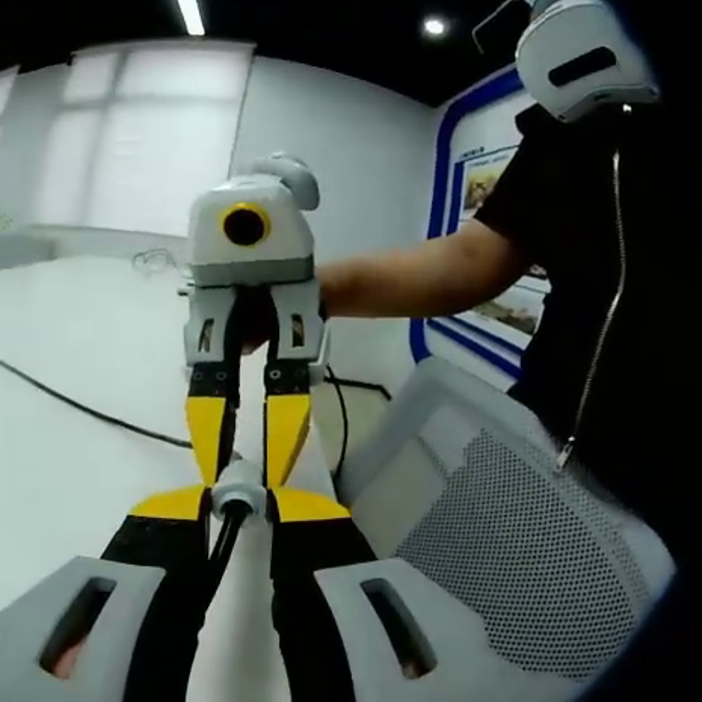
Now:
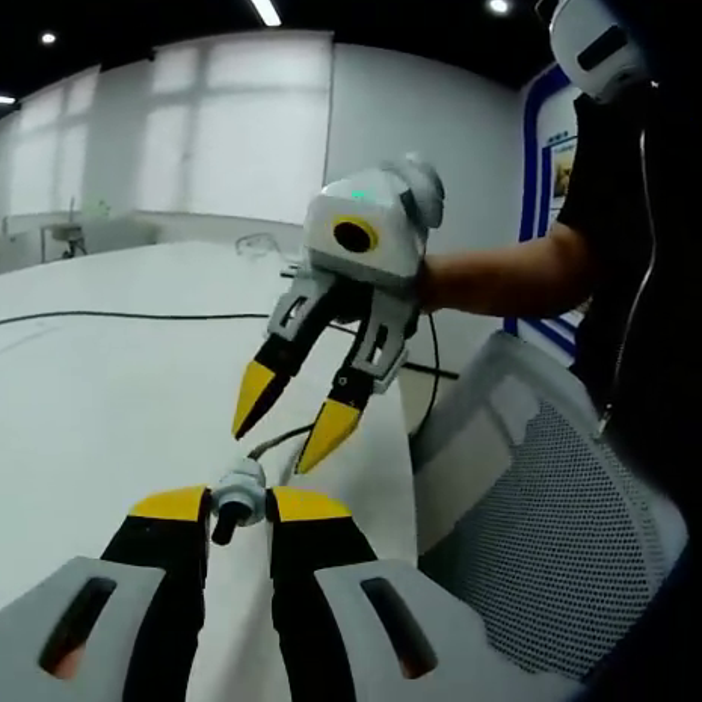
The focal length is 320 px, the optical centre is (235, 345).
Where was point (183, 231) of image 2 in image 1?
[82, 246]
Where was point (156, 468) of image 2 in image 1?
[49, 540]
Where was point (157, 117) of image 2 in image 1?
[68, 124]
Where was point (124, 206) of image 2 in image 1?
[25, 218]
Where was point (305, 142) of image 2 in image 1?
[212, 155]
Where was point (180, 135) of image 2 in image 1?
[89, 144]
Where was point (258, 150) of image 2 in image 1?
[164, 162]
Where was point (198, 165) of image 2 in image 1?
[102, 176]
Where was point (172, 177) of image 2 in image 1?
[75, 189]
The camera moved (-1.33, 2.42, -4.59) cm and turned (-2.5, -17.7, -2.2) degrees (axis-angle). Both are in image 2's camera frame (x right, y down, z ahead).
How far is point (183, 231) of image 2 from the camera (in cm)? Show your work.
In image 1: (82, 246)
Lens distortion: too large to triangulate
Estimated depth ~ 264.7 cm
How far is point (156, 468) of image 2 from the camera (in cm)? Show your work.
In image 1: (49, 540)
Lens distortion: too large to triangulate
Estimated depth ~ 26.5 cm
